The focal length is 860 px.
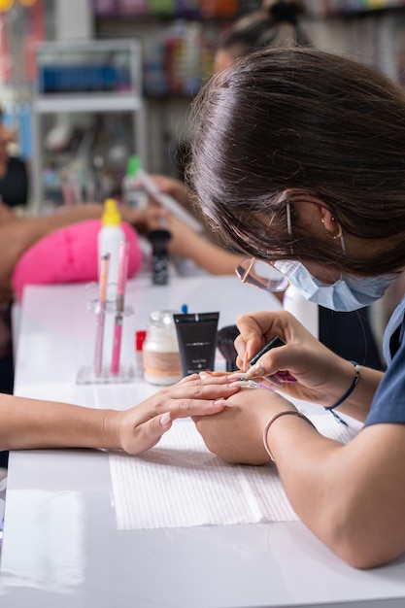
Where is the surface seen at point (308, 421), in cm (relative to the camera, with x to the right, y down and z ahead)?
(12, 14, 100)

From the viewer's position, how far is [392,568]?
0.87 meters

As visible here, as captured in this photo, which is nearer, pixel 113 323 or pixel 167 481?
pixel 167 481

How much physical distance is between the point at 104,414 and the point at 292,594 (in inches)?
17.0

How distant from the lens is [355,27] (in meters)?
4.67

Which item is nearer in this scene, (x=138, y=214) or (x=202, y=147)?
(x=202, y=147)

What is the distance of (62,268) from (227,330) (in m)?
0.93

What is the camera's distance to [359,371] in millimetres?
1257

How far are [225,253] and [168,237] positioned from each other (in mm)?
213

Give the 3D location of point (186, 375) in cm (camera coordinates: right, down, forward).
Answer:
(-3, 12, 141)

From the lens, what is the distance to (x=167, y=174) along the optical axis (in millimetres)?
5281

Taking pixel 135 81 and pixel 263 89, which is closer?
pixel 263 89

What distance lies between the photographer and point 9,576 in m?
0.84

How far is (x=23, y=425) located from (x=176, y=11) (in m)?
4.26

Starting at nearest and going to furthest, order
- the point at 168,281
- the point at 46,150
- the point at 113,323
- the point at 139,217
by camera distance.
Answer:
the point at 113,323, the point at 168,281, the point at 139,217, the point at 46,150

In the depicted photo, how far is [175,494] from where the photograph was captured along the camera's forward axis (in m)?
1.02

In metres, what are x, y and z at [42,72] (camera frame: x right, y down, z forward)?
(-0.79, -1.15, 4.26)

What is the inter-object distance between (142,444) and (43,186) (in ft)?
10.1

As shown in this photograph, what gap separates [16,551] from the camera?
89 centimetres

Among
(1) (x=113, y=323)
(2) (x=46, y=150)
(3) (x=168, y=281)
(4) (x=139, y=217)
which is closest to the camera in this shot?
(1) (x=113, y=323)

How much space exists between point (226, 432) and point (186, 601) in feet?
1.00

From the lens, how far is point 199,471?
42.9 inches

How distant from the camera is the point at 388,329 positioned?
3.59 ft
